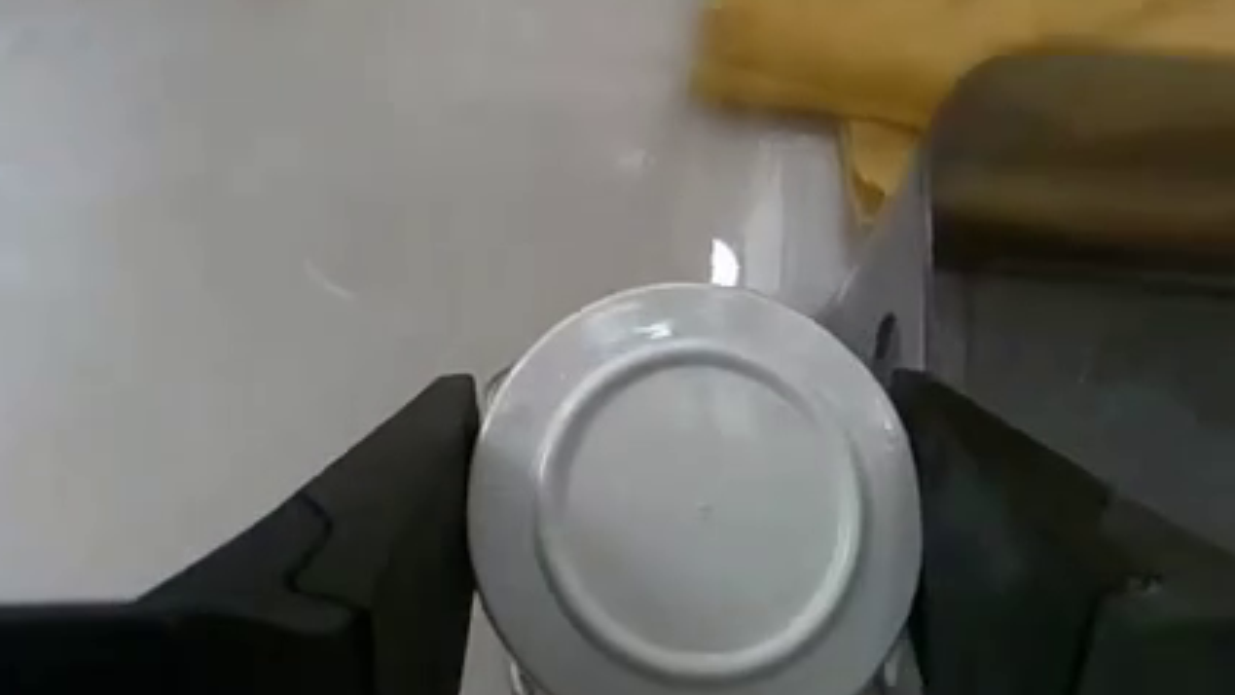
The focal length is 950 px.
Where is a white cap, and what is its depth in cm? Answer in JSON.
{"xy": [693, 483], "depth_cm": 8.6}
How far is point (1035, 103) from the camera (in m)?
0.159
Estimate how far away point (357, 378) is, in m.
0.212
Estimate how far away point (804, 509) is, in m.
0.085
